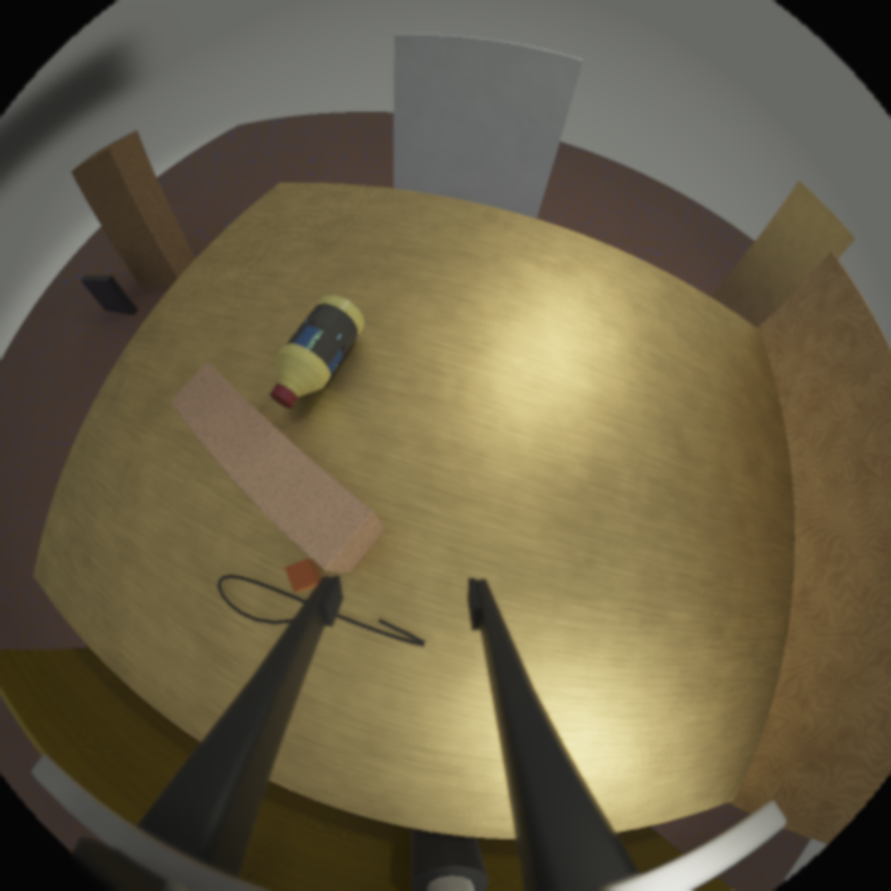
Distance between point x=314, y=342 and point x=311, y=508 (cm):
18.6
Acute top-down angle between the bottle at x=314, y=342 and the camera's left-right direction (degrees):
68
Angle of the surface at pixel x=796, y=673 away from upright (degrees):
0
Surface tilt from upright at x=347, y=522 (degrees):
89
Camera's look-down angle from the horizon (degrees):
68
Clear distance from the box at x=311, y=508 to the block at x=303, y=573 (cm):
1.4
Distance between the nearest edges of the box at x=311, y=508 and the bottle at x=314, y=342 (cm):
2.5
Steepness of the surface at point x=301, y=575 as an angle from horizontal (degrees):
1
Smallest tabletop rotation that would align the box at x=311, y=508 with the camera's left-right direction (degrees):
36
